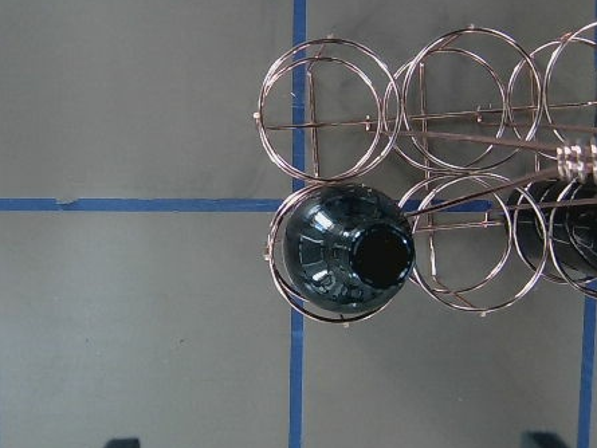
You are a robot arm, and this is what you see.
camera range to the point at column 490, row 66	487 mm.
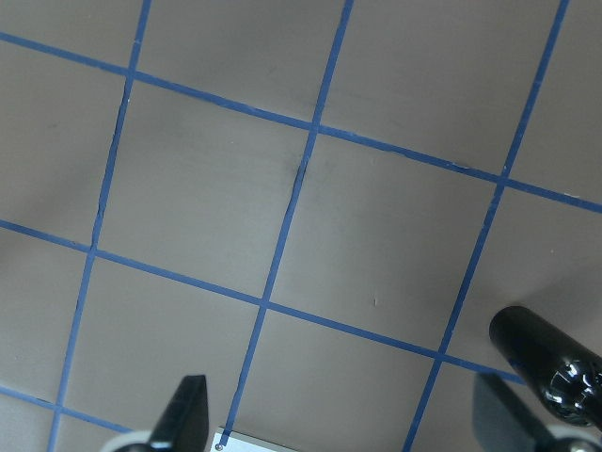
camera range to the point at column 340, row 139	540 mm.
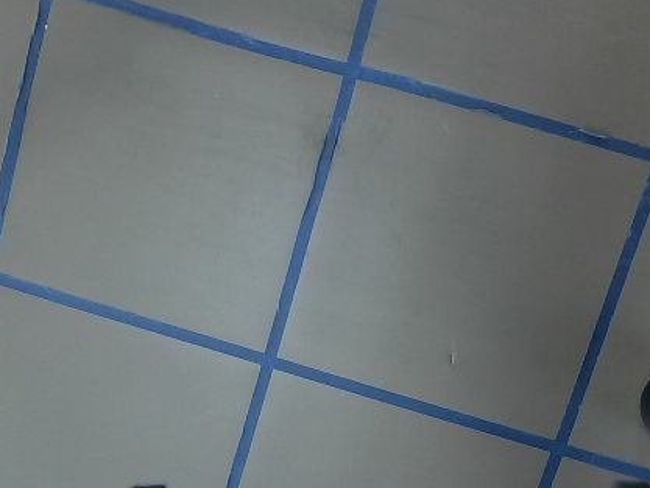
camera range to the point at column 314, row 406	582 mm.
